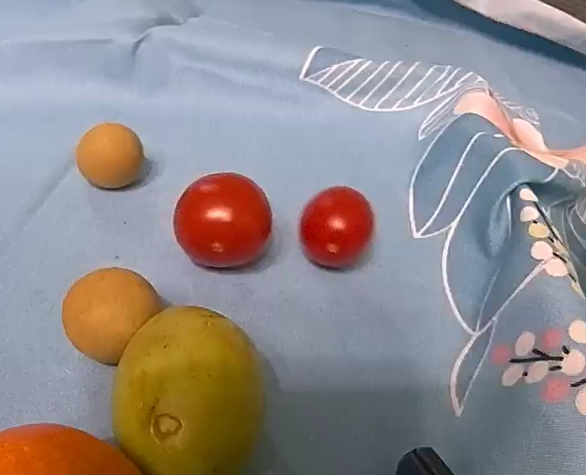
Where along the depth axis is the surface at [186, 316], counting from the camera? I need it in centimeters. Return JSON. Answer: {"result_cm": 10.4}
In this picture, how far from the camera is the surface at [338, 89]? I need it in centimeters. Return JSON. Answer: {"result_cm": 23.8}
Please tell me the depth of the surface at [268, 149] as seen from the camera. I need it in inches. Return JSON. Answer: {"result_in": 8.4}
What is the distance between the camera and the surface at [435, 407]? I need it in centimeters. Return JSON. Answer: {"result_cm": 12.9}
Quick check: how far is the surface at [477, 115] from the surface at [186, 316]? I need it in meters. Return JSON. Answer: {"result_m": 0.169}
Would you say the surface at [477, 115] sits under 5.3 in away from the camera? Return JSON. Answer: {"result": false}
